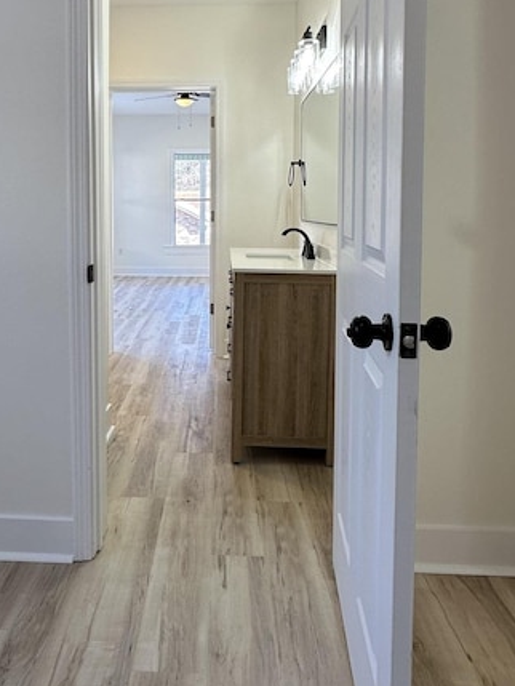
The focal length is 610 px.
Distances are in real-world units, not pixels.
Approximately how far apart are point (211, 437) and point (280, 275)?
92cm

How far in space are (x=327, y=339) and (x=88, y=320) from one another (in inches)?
43.7

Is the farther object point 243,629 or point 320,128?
point 320,128

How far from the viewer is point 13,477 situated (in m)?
1.98

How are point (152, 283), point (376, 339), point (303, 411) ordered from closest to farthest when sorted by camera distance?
1. point (376, 339)
2. point (303, 411)
3. point (152, 283)

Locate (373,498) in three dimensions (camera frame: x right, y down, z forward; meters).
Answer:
(0.23, 0.30, 1.32)

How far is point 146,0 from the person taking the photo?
4003 mm

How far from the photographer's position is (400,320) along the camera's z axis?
1022 mm

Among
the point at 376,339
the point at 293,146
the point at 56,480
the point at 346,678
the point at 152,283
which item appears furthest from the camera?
the point at 152,283

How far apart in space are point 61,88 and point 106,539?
4.86ft

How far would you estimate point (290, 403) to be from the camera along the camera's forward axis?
8.94 ft

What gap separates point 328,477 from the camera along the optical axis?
2717mm

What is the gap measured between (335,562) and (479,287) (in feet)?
3.00

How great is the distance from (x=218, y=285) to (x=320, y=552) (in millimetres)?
2654

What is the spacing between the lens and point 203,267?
9087 millimetres

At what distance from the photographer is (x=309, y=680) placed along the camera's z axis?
1.62 m

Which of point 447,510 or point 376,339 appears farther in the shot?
point 447,510

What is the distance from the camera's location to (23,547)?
202 centimetres

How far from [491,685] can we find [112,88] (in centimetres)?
383

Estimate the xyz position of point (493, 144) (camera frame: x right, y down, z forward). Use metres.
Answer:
(0.70, -0.60, 1.81)

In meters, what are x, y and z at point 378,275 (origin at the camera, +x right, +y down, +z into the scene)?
(0.23, -0.14, 1.19)

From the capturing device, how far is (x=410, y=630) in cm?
113

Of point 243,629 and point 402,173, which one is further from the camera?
point 243,629
